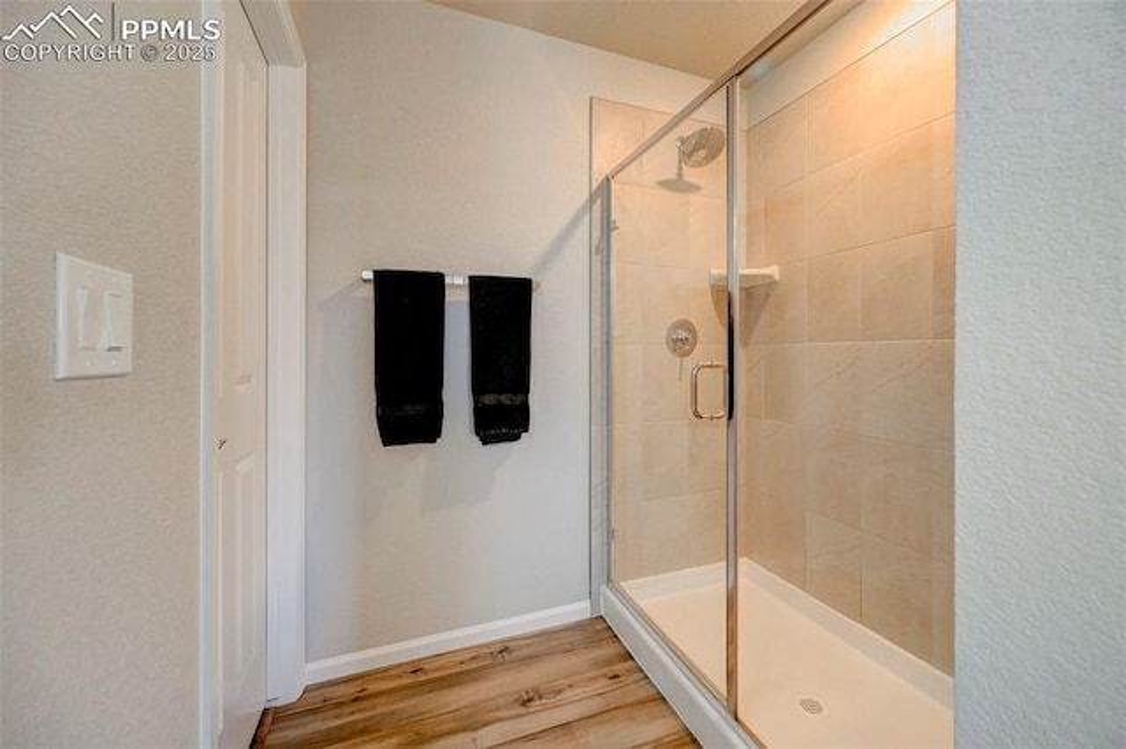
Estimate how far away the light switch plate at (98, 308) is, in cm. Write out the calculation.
Opposite edges: (94, 262), (94, 378)
Physical size ≈ 12.5 cm
Size in pixels = 378 - 262 = 116 px
Focal length ≈ 430 px
Depth = focal length · physical size / size in pixels = 430 · 12.5 / 116 = 46.3 cm
